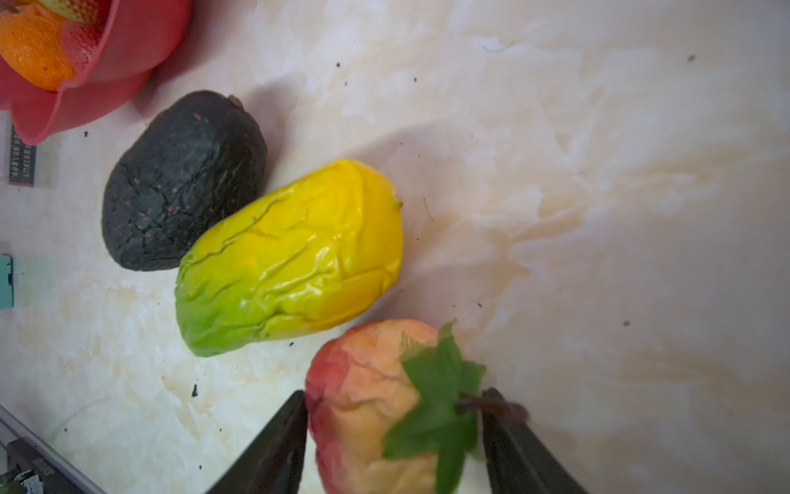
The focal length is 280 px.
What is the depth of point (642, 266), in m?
0.081
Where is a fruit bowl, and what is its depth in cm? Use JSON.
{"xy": [146, 24], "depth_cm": 12.9}
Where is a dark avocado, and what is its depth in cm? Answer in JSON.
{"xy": [187, 175], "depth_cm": 11.2}
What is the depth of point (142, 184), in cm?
11.3
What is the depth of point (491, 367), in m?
0.100
